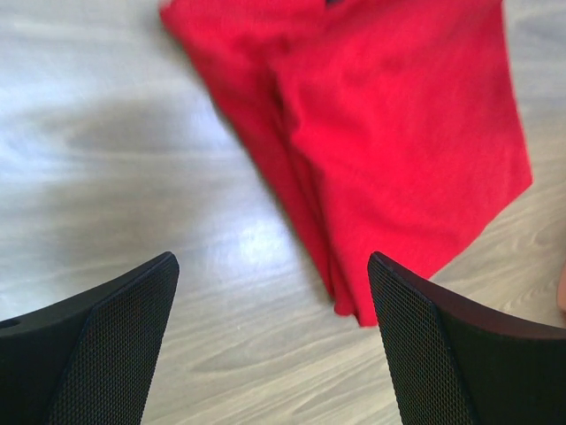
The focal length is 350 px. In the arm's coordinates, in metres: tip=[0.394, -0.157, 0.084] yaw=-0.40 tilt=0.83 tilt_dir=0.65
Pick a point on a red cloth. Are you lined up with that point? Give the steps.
Red cloth: pixel (372, 110)
Where the gripper would land, going straight down: (221, 230)
Offset right in the picture ≈ 0.078 m
Offset up in the picture ≈ 0.069 m
Picture right, in the arm's axes = (cos(yaw), sin(yaw)) = (cos(-0.40), sin(-0.40)) = (0.921, -0.389)
Picture up, in the arm's axes = (-sin(yaw), cos(yaw)) = (0.389, 0.921)
Move = offset right * picture right + offset up * picture up = 0.078 * (0.921, -0.389) + 0.069 * (0.389, 0.921) = (0.099, 0.033) m
Target = tip + move = (0.394, -0.157) + (0.099, 0.033) = (0.493, -0.124) m
Length of the move = sqrt(0.099^2 + 0.033^2) = 0.104 m
Lined up (within 0.02 m)? 0.104 >= 0.02, so no
